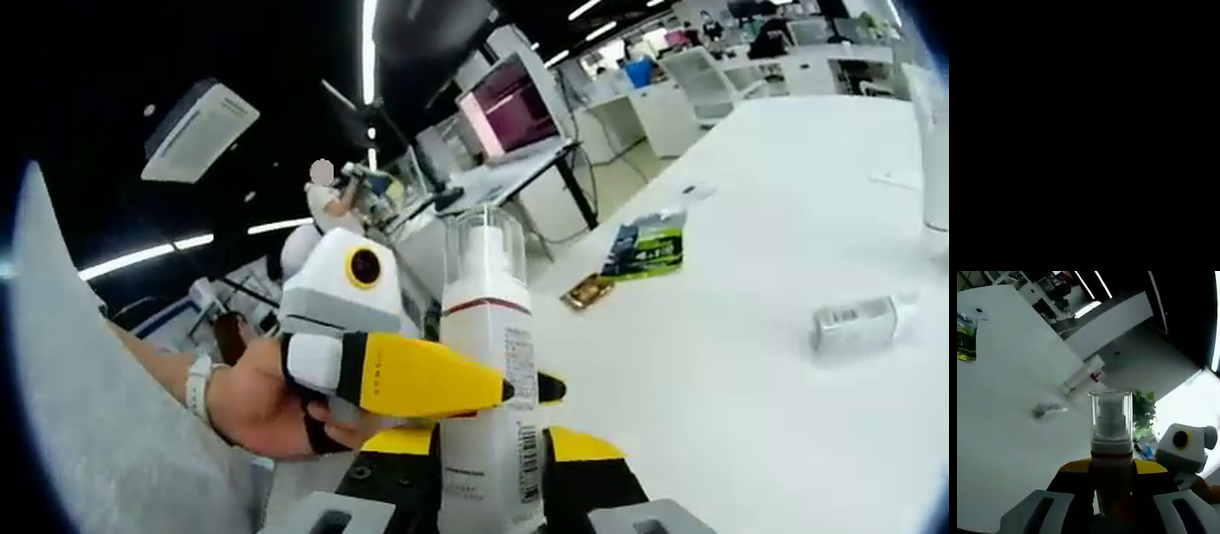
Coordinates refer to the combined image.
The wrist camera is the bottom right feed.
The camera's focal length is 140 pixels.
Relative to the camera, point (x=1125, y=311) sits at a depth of 2.49 metres.
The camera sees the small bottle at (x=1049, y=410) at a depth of 0.32 metres.
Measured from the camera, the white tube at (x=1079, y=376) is 0.47 metres away.
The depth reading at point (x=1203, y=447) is 0.13 metres.
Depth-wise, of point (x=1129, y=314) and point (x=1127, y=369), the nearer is point (x=1129, y=314).
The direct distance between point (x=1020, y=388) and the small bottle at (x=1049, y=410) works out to 0.09 metres.
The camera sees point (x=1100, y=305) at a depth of 2.69 metres.
